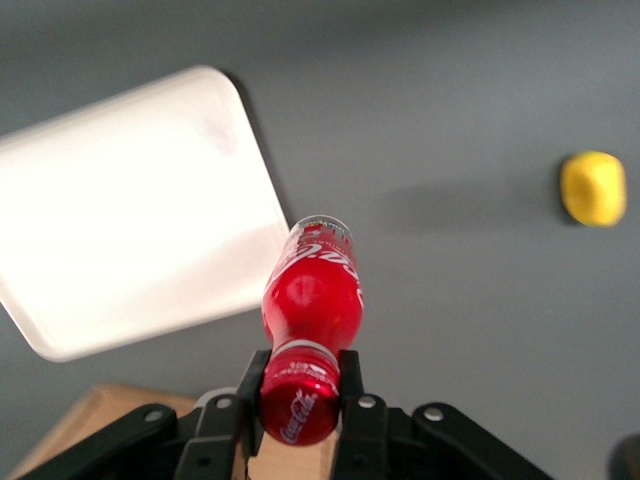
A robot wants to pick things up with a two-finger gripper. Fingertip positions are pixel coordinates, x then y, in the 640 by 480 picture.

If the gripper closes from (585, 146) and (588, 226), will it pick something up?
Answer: Yes

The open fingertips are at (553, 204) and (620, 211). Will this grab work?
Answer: Yes

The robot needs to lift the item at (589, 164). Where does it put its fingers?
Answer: [[581, 227], [595, 145]]

